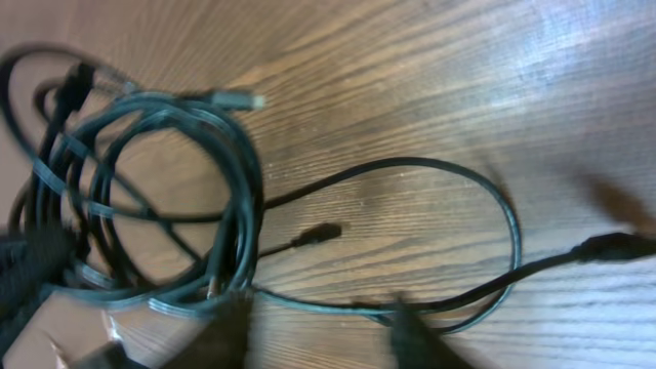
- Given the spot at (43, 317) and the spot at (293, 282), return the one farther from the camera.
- Looks like the spot at (43, 317).
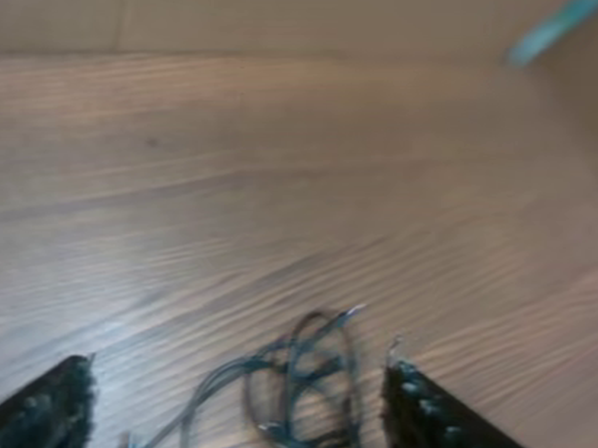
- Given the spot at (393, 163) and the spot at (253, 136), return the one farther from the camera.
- Looks like the spot at (393, 163).
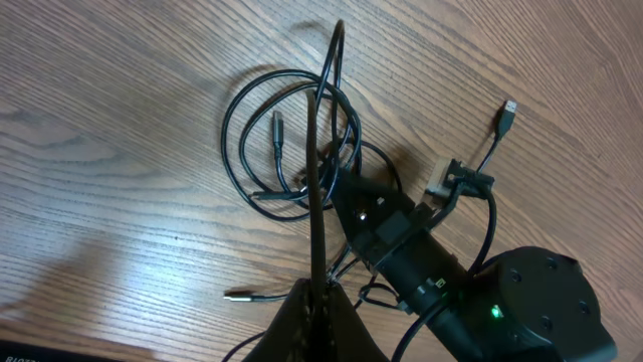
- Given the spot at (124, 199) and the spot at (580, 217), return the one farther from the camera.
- Looks like the spot at (580, 217).
